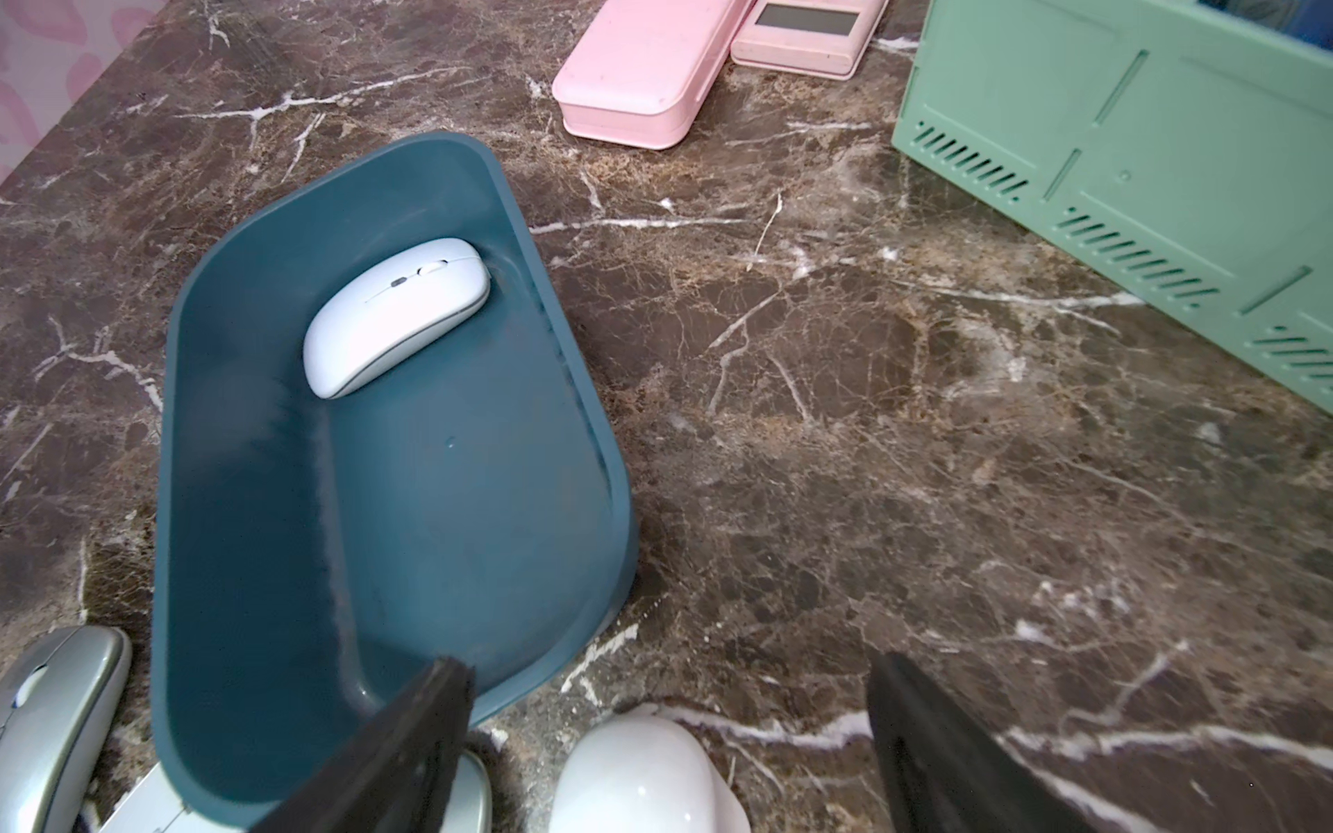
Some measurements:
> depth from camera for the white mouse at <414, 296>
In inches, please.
9.8
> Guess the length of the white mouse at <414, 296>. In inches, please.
4.3
